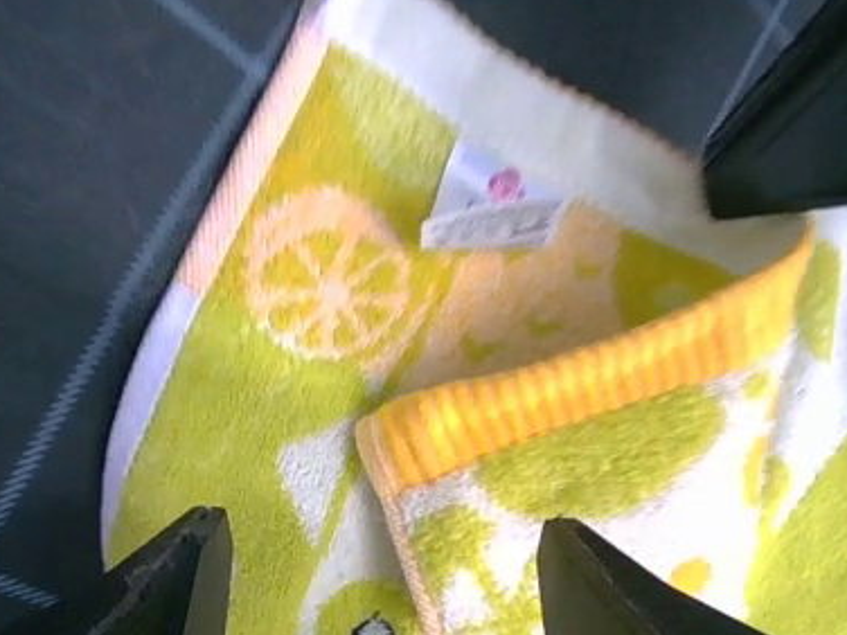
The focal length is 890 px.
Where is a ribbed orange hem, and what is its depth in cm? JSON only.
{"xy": [429, 435], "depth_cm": 18.9}
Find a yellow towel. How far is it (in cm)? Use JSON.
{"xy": [699, 386], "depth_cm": 18.7}
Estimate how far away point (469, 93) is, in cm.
19.2
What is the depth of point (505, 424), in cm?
18.9
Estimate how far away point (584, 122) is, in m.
0.200
